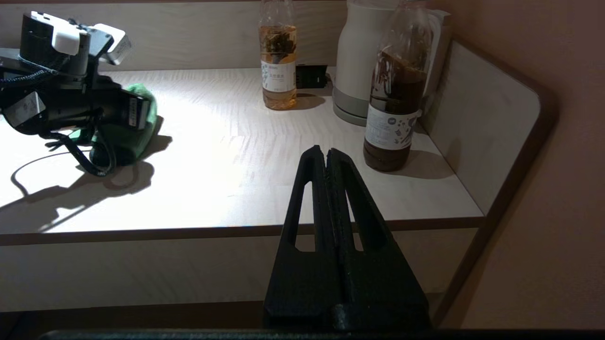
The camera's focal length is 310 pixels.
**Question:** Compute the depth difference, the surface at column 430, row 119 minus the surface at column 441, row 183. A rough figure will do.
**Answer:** 77 millimeters, approximately.

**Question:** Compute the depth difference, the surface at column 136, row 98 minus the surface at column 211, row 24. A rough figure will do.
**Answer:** -270 millimeters, approximately.

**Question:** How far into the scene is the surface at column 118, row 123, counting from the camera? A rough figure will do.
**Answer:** Maybe 434 millimeters.

